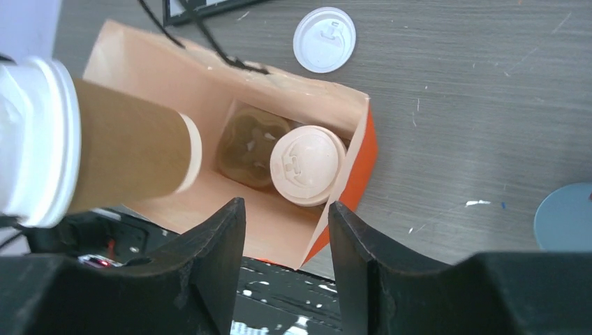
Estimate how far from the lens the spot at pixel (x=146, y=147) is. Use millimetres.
179 mm

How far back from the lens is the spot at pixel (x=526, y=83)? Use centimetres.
37.3 cm

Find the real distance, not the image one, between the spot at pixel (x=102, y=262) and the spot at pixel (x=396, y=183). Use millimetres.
533 mm

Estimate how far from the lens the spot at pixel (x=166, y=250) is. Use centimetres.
8.6 cm

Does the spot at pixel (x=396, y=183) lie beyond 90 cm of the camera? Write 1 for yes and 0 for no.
0

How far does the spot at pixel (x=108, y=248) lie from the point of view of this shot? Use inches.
21.2 in

